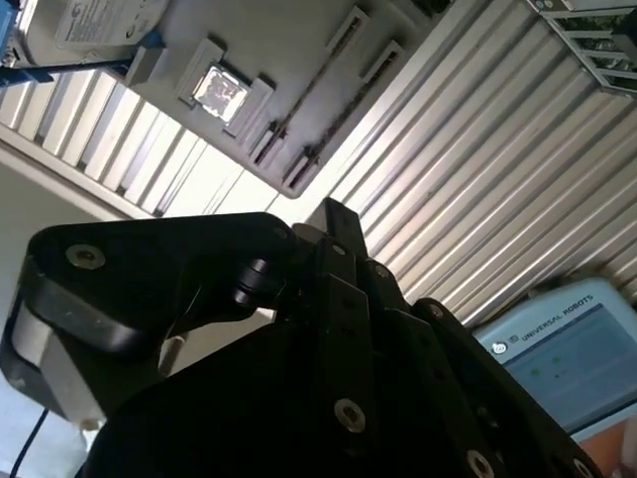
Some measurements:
Tell me if pixel 217,166 is nearer to the camera than 58 centimetres. Answer: Yep.
Please tell me the depth of pixel 537,355 as seen from the camera. A rough figure will do. Answer: 44 centimetres.
Estimate the camera's range to pixel 79,152. A rough figure will do. Answer: 36 centimetres.
Along the viewing direction, how far away is pixel 245,188? A rough figure will do. Answer: 37 centimetres.
